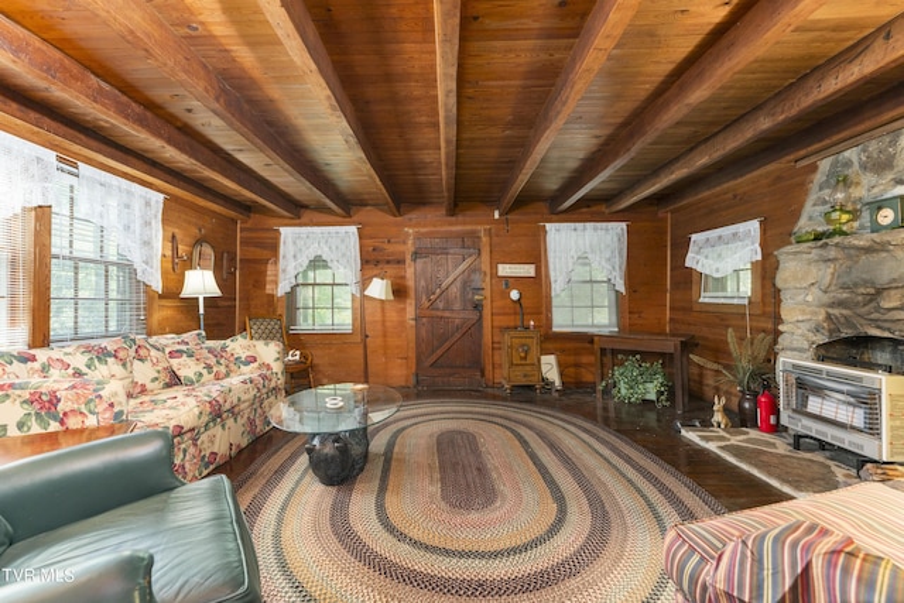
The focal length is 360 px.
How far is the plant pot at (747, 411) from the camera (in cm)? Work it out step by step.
Edges: (748, 390), (748, 428)
True size ≈ 30.5 cm
Size in the image = 428 − 390 = 38 px
Distance = focal length × true size / size in the image = 360 × 30.5 / 38 = 288.9 cm
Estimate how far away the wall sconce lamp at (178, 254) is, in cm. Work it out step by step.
Edges: (175, 232), (175, 272)
True size ≈ 37.8 cm
Size in the image = 272 − 232 = 40 px
Distance = focal length × true size / size in the image = 360 × 37.8 / 40 = 340.2 cm
